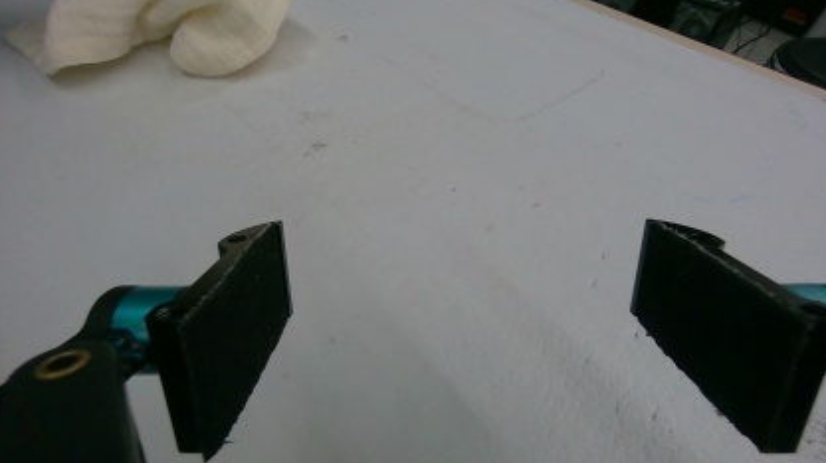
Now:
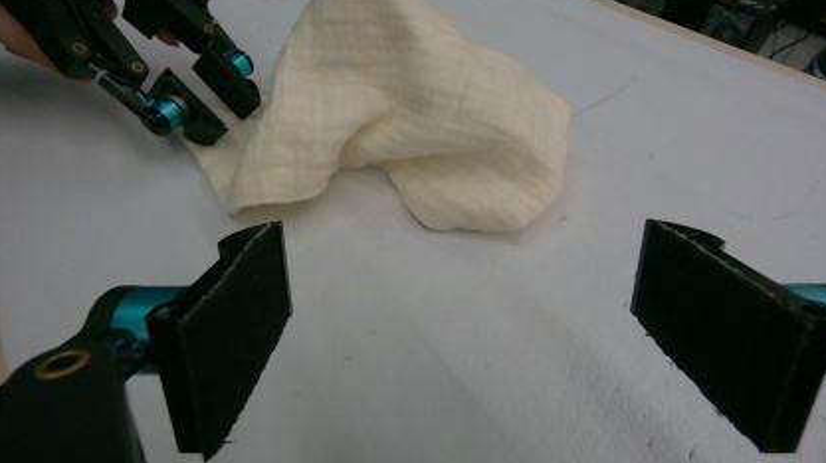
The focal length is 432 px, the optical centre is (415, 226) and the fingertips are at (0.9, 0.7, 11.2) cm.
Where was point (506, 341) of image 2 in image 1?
[482, 320]
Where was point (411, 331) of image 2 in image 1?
[392, 314]
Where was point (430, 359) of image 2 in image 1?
[412, 339]
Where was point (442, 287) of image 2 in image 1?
[421, 272]
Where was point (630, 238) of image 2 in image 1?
[600, 222]
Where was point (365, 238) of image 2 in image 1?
[346, 227]
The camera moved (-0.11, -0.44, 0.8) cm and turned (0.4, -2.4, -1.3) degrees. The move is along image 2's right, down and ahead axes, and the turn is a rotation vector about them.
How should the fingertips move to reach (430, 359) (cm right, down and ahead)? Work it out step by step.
Same point in image 1: (412, 339)
Lens distortion: small
With the camera's turn undone = (412, 339) rotated by (-0.4, 2.4, 1.3) degrees = (428, 342)
Parallax in y = 342 − 359 = -17 px
Pixels from centre = 342 − 226 = 116 px
Depth = (focal length × move down − pixels from centre × move ahead) ÷ parallax = (432 × (-0.44) − 116 × 0.8) ÷ (-17) = (-190.08 − 92.8) ÷ (-17) = -282.88 ÷ (-17) = 16.6 cm
Right of the camera = (x − centre x) × depth ÷ focal length = (430 − 415) × 16.6 ÷ 432 = 0.6 cm
Down from the camera = (y − centre y) × depth ÷ focal length = (359 − 226) × 16.6 ÷ 432 = 5.1 cm
From the fingertips = (right, down, depth) − fingertips = (0.6, 5.1, 16.6) − (0.9, 0.7, 11.2) = (-0.3, 4.4, 5.4) cm
Between the fingers? no
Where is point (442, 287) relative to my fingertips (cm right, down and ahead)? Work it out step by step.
Same point in image 1: (421, 272)
Lens distortion: small
With the camera's turn undone = (421, 272) rotated by (-0.4, 2.4, 1.3) degrees = (438, 275)
Parallax in y = 275 − 287 = -12 px
Pixels from centre = 275 − 226 = 49 px
Depth = (focal length × move down − pixels from centre × move ahead) ÷ parallax = (432 × (-0.44) − 49 × 0.8) ÷ (-12) = (-190.08 − 39.2) ÷ (-12) = -229.28 ÷ (-12) = 19.1 cm
Right of the camera = (x − centre x) × depth ÷ focal length = (442 − 415) × 19.1 ÷ 432 = 1.2 cm
Down from the camera = (y − centre y) × depth ÷ focal length = (287 − 226) × 19.1 ÷ 432 = 2.7 cm
From the fingertips = (right, down, depth) − fingertips = (1.2, 2.7, 19.1) − (0.9, 0.7, 11.2) = (0.3, 2.0, 7.9) cm
Between the fingers? no
